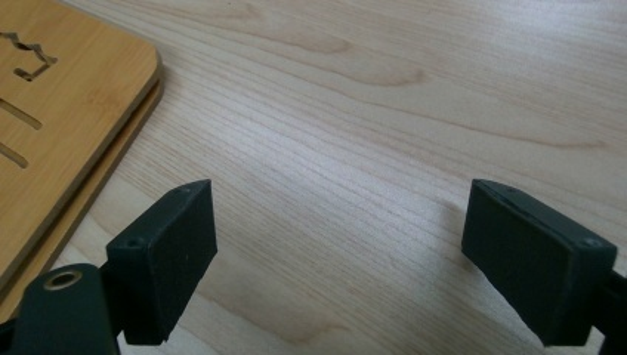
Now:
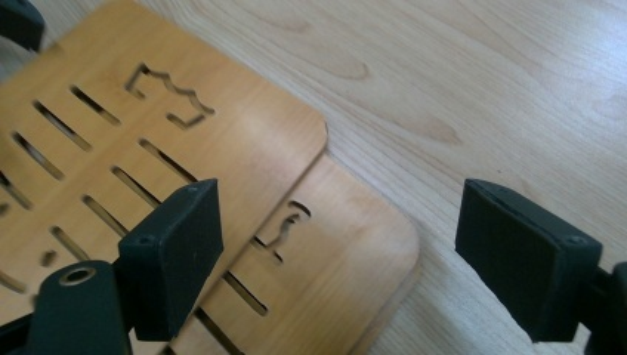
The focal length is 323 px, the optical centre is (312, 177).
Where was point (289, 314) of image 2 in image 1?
[51, 143]
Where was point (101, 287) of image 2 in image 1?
on the gripper
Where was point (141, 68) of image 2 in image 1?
out of view
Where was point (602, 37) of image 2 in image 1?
out of view
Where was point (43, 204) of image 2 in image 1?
out of view
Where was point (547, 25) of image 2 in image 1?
out of view
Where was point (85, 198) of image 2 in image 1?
out of view
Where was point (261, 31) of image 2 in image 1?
out of view
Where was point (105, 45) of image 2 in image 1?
out of view
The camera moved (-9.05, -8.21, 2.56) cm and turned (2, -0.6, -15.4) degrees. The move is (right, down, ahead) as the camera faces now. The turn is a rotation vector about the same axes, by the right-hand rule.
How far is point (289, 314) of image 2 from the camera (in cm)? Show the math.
In image 1: (51, 143)
Lens distortion: small
Without the rotation = (51, 143) rotated by (-2, 0.6, 15.4) degrees = (75, 88)
Disparity in y = 88 − 314 = -226 px
Pixels from centre = 88 − 177 = -89 px
Depth = (focal length × move down − pixels from centre × move ahead) / disparity = (323 × (-8.21) − (-89) × 2.56) / (-226) = (-2651.83 − (-227.84)) / (-226) = -2423.99 / (-226) = 10.7 cm
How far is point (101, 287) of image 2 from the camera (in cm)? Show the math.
In image 1: it moves with the camera, so can't triangulate
Estimated depth ≈ 5.5 cm
